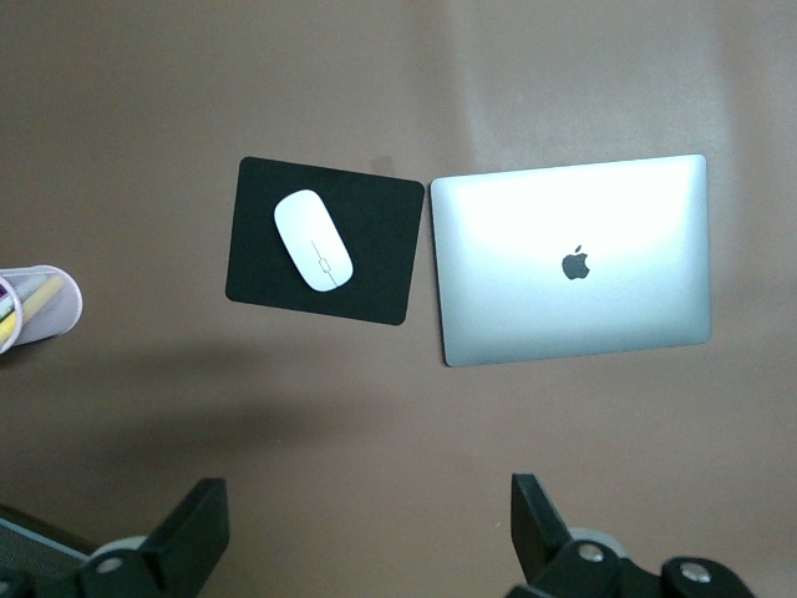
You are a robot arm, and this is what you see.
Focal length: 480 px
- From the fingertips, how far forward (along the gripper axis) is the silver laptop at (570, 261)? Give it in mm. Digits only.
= 380
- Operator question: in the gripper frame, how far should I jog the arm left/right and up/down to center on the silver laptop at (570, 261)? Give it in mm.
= right 197, up 78
